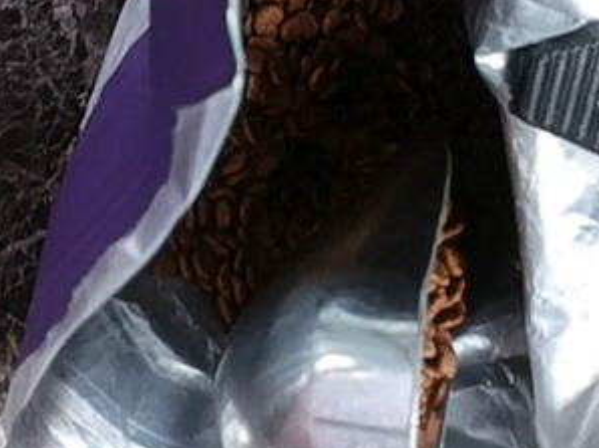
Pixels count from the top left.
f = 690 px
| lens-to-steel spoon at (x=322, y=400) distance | 0.09 m |
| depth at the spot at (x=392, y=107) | 0.19 m |
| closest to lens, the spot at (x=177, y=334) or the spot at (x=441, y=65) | the spot at (x=177, y=334) |
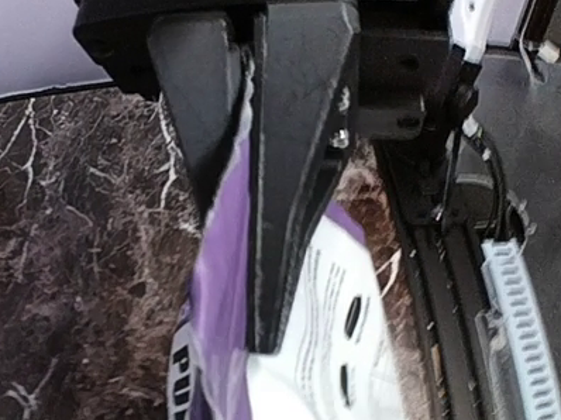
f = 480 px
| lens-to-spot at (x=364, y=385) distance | 0.19 m |
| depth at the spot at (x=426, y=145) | 0.47 m |
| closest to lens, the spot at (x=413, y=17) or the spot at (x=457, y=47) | the spot at (x=413, y=17) |
